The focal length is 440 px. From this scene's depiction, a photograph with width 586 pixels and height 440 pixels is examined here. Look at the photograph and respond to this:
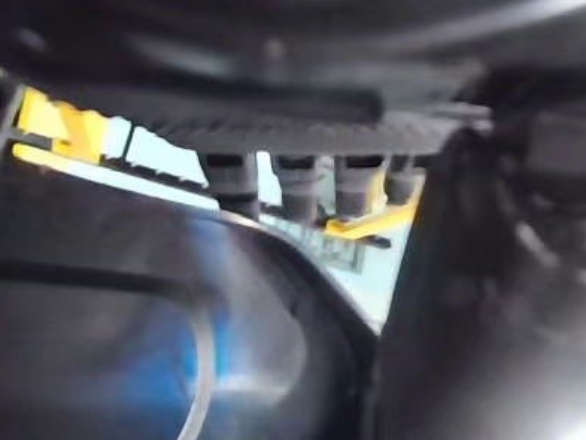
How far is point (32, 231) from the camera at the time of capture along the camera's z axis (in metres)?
0.104

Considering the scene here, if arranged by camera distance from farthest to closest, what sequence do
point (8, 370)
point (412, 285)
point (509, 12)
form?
point (8, 370) → point (412, 285) → point (509, 12)

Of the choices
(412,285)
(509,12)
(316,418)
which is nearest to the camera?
(509,12)

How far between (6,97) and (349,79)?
0.307 feet

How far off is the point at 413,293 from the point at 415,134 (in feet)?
0.078

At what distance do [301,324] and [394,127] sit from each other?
0.080 metres

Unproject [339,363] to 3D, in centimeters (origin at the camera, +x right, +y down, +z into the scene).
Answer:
(1.4, 4.3, 12.9)

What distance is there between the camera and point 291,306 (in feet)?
0.427

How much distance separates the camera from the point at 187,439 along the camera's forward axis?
0.106 meters

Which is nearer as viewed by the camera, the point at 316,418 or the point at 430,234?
the point at 430,234

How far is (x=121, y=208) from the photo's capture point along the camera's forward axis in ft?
0.375

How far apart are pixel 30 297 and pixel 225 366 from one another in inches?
1.87

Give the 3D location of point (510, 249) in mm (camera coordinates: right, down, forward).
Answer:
(25, 3, 49)

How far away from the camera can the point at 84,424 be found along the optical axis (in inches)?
3.76

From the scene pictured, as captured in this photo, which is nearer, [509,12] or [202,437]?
[509,12]

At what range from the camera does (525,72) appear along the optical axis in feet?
0.167

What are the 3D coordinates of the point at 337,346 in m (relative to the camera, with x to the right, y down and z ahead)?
(0.013, 0.038, 0.130)

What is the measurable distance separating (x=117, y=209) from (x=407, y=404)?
3.24 inches

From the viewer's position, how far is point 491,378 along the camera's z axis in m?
0.058

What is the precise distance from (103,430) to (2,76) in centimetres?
8.4

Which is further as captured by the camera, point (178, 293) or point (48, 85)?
point (178, 293)

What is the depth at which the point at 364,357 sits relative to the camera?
125 mm

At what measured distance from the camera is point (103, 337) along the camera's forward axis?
10.4 centimetres
